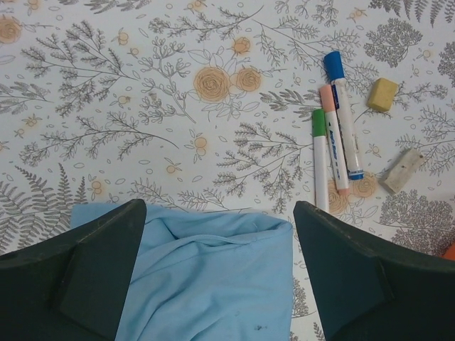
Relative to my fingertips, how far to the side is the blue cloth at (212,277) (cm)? 0.8 left
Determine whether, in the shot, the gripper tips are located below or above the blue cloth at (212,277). above
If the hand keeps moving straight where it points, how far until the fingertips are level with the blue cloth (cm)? 1.1
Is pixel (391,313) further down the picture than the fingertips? yes
